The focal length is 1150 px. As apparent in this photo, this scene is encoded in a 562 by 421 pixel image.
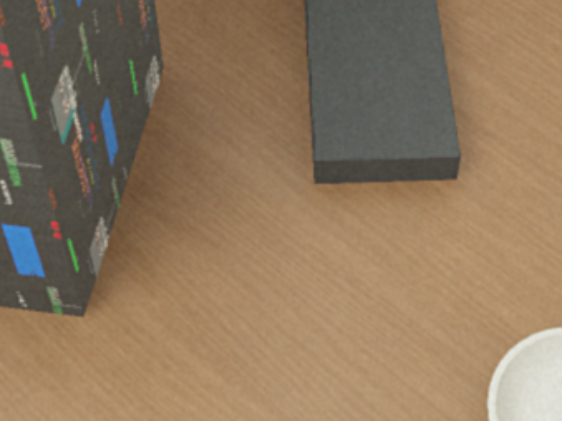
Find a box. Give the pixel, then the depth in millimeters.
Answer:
(375, 57), 605 millimeters

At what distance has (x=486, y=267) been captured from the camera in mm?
552

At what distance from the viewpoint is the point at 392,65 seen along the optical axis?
60.1 centimetres

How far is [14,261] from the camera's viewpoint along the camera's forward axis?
50.9 centimetres

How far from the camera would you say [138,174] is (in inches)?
23.14

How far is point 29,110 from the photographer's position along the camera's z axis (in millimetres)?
426

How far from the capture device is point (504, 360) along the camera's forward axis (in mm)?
503
